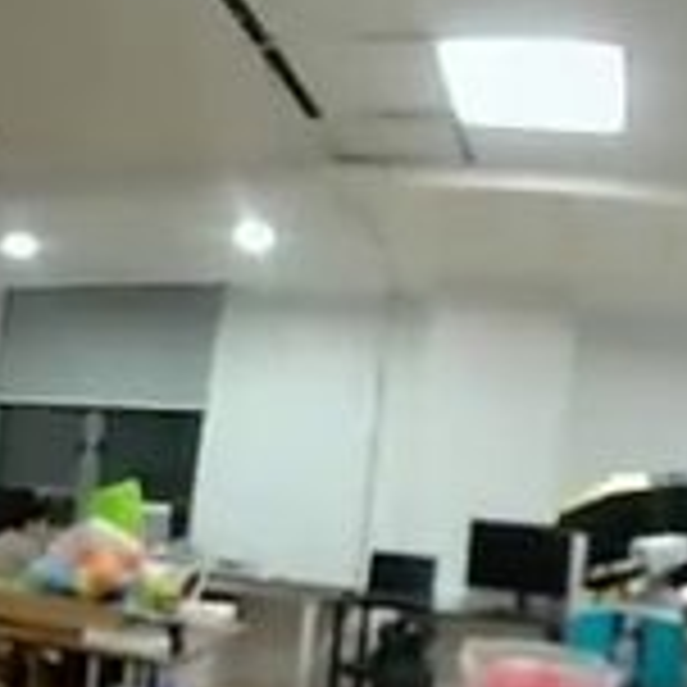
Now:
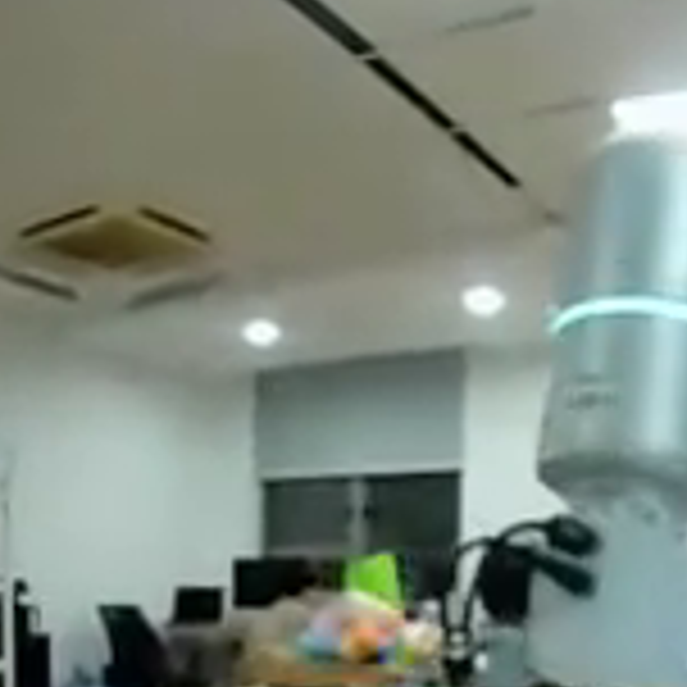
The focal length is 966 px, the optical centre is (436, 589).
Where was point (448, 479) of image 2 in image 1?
[188, 420]
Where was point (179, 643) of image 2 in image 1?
out of view
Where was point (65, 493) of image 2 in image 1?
out of view
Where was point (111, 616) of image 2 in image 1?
out of view
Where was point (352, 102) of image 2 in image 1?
[168, 0]
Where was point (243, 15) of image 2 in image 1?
out of view
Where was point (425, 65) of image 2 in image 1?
out of view
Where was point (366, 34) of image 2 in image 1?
out of view
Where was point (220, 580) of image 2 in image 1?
out of view
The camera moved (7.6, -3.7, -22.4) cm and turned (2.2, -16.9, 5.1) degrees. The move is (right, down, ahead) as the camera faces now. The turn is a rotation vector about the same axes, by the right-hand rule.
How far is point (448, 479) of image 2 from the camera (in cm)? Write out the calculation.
Same point in image 1: (188, 420)
Lens distortion: too large to triangulate
Depth by eye ≈ 553.9 cm
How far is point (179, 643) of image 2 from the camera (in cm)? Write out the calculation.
Same point in image 1: out of view, so can't triangulate
Depth by eye ≈ 567.7 cm
